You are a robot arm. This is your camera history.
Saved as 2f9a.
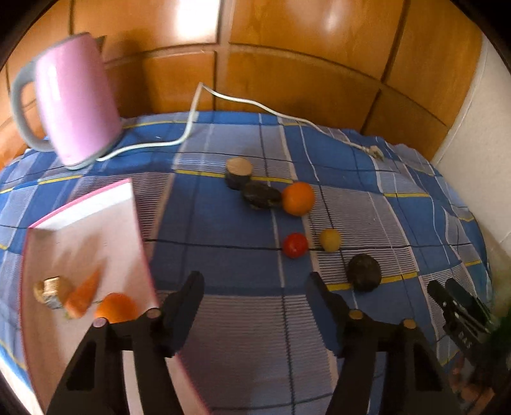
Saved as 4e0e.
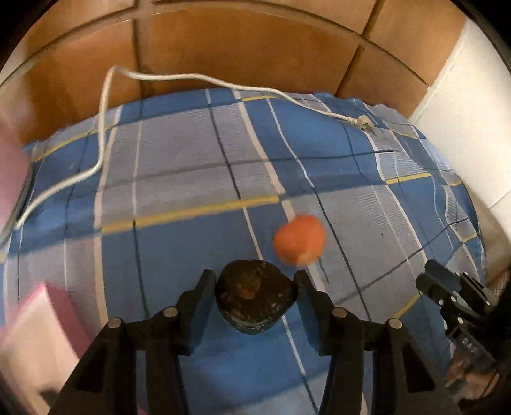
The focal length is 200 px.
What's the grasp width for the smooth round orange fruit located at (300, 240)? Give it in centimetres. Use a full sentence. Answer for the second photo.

The width across the smooth round orange fruit located at (300, 240) works out to 4.0 centimetres.

